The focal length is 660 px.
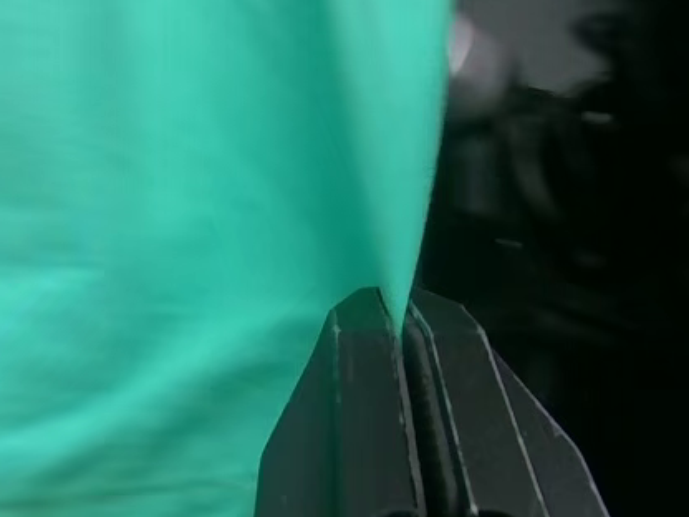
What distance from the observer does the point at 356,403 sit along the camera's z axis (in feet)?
0.22

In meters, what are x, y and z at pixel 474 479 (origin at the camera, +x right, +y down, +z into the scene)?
(0.012, 0.021, 0.061)

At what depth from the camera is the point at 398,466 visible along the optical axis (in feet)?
0.21

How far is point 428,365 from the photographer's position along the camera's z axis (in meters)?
0.07

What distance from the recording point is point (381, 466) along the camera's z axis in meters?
0.06

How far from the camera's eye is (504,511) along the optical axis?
0.06 meters

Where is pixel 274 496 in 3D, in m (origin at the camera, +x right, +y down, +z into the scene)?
(-0.007, 0.023, 0.063)

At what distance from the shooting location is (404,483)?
0.201ft

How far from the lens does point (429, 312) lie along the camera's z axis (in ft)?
0.27

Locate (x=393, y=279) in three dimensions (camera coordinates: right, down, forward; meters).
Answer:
(0.006, 0.003, 0.089)

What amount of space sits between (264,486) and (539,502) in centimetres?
2.6

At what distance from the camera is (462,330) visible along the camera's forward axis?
7.9 cm

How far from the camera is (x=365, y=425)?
6.6 cm
